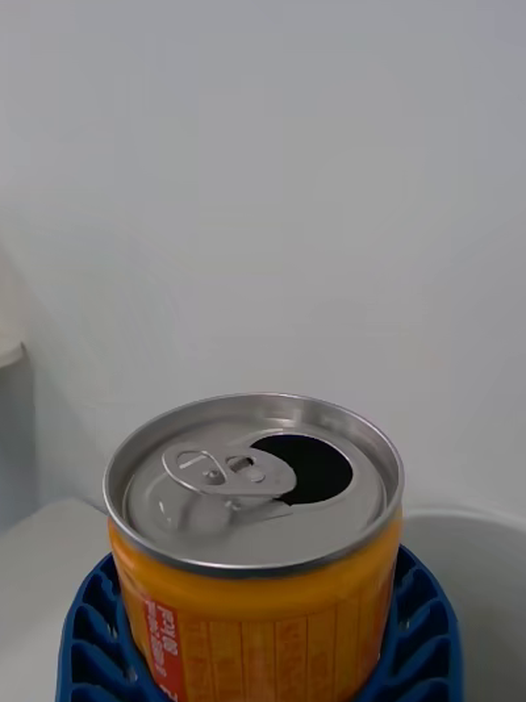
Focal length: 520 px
Estimate how far from the lens the point at (133, 295) is. 21.1 in
Tell me how far into the scene the point at (472, 221) sits, measured from the camera. 11.7 in
Estimate depth: the point at (11, 700). 20.0 in
What is the distance between the point at (472, 221) and the point at (133, 295), measured point to point? 13.7 in
I'm trying to tell which is farther from the camera, the point at (20, 530) or the point at (101, 375). the point at (20, 530)
